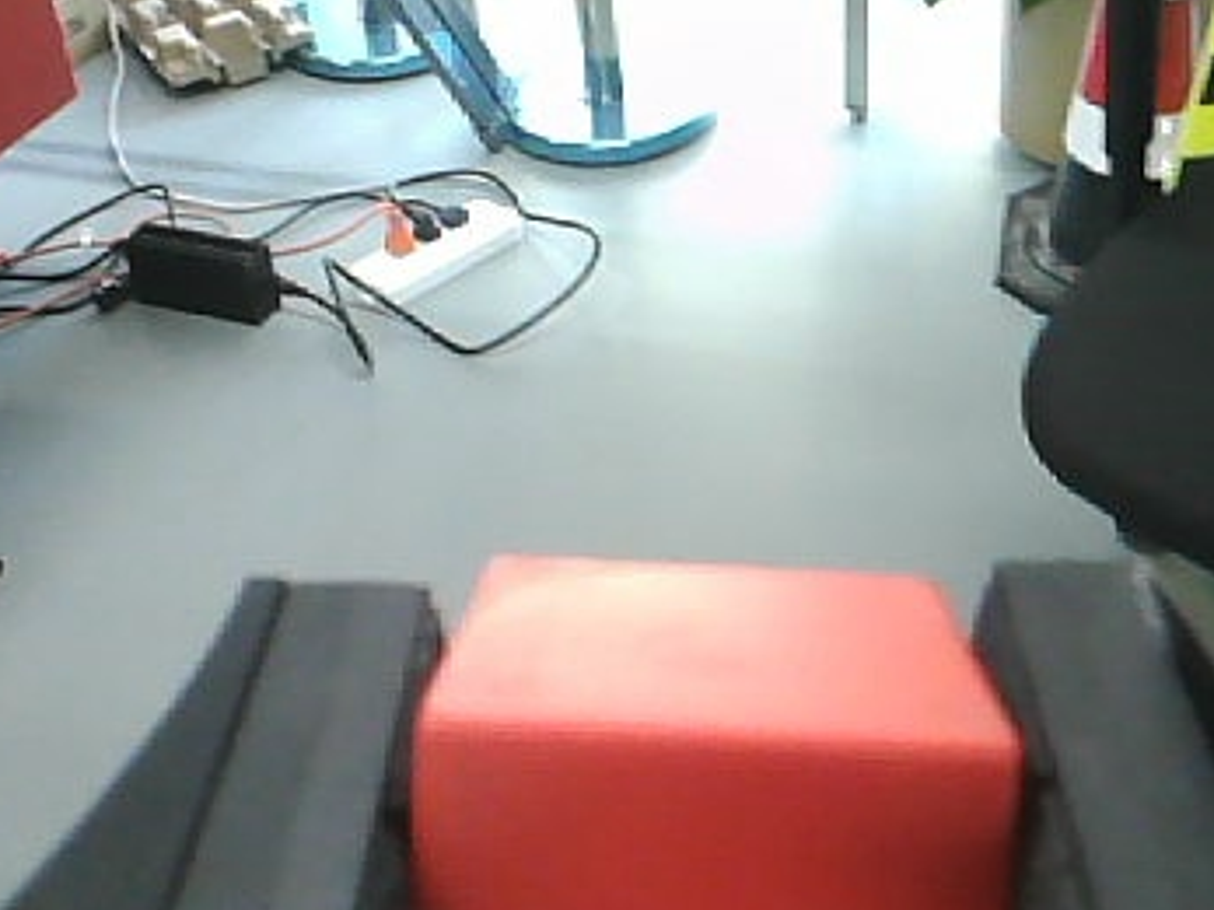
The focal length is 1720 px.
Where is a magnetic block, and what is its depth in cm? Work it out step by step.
Location: (715, 789)
Endpoints: (414, 834), (1012, 834)
Size in pixels = 1012 - 414 = 598 px
Physical size: about 3.0 cm
Depth = focal length * physical size / size in pixels = 1720 * 3.0 / 598 = 8.6 cm
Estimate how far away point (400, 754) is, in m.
0.087
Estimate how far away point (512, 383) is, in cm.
179.9
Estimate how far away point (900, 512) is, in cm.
158.5
